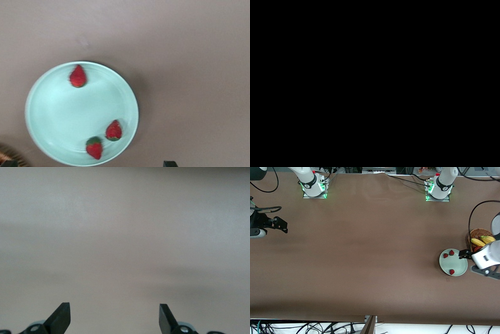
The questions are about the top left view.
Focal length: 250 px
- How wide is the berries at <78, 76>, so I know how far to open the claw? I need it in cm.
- 2.8 cm.
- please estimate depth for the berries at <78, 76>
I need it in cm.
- 41.6 cm.
